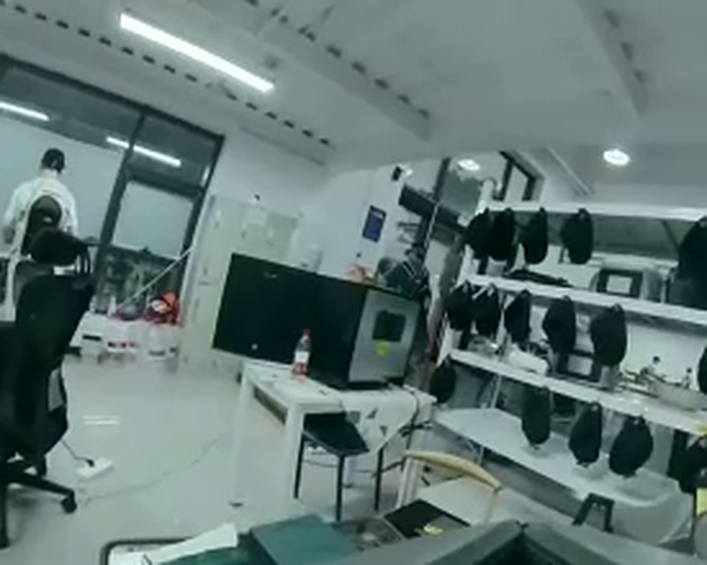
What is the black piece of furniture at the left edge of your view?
An office chair.
In this picture, how far from the camera is the teal box at 291,543? Give it in feet.
2.1
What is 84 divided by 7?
It's 12.
Of pixel 237,473 and pixel 690,237, which has the smaller depth?
pixel 690,237
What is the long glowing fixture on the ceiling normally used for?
Lighting the room.
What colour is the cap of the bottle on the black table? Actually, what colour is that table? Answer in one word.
White.
